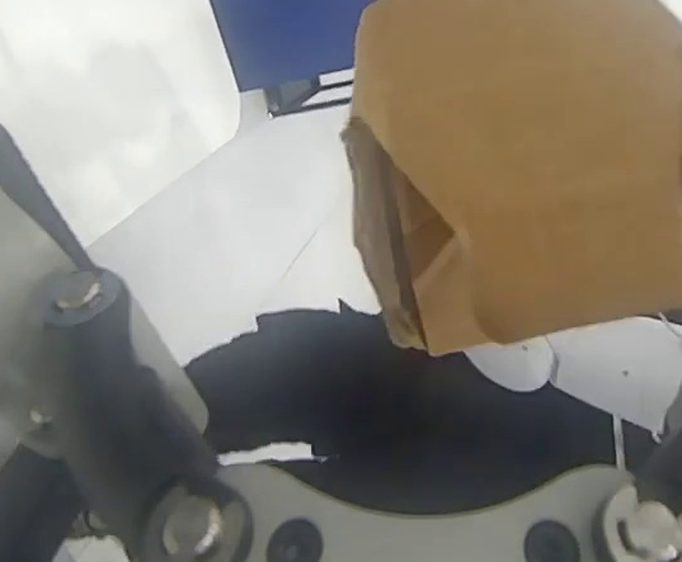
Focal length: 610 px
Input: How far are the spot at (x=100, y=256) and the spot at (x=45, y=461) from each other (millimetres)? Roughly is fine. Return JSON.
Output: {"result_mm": 1402}
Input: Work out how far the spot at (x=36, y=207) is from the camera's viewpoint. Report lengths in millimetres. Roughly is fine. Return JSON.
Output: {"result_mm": 90}
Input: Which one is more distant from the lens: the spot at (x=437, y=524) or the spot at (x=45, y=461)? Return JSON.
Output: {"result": "spot at (x=45, y=461)"}
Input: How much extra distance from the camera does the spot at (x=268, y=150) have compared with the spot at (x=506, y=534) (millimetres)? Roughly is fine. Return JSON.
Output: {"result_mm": 2034}
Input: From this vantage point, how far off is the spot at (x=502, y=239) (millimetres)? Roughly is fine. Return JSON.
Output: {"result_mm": 106}
